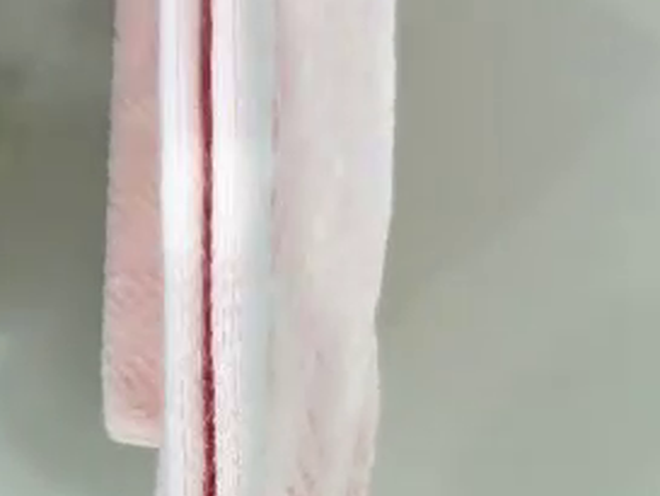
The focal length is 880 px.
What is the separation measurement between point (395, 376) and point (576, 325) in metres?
0.106

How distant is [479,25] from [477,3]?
13mm

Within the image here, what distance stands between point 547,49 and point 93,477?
37.5cm

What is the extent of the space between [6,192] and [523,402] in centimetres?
34.0

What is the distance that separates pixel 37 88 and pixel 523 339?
0.329 meters

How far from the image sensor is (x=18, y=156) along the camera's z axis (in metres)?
0.528

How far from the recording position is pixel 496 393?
483mm

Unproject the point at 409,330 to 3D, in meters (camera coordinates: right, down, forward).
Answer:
(0.045, 0.045, 0.490)

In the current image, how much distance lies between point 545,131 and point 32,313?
32.7cm

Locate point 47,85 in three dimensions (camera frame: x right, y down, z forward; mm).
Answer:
(-173, -105, 523)

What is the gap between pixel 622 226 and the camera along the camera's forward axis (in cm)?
46.8

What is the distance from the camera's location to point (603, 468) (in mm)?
473

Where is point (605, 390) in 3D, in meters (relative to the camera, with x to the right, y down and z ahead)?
(0.156, 0.076, 0.472)

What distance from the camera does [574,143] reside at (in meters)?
0.471

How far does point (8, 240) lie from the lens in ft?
1.742

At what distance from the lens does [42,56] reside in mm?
523

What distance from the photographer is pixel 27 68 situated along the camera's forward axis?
52.5 centimetres

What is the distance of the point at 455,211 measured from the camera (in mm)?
484
